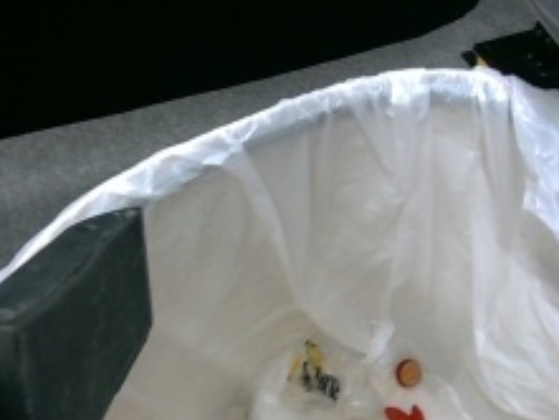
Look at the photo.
> How much distance separates the camera from the surface at (256, 13), in inches?
That's 47.5 in.
> Work out how far the surface at (342, 168) is from the camera's viewpoint. I need it in inches.
It's roughly 8.5 in from the lens.
> please estimate depth for the surface at (398, 201)
I need it in inches.
Somewhere near 9.3 in.
> Say whether the surface at (380, 24) sits closer to the lens than the surface at (266, 150) does. True or false?
false
> Distance from camera: which is greater, the surface at (502, 122) or the surface at (350, 398)?
It would be the surface at (350, 398).
> I'm wondering how far the surface at (380, 24) is from the surface at (398, 201). I need it in inches.
~49.5 in
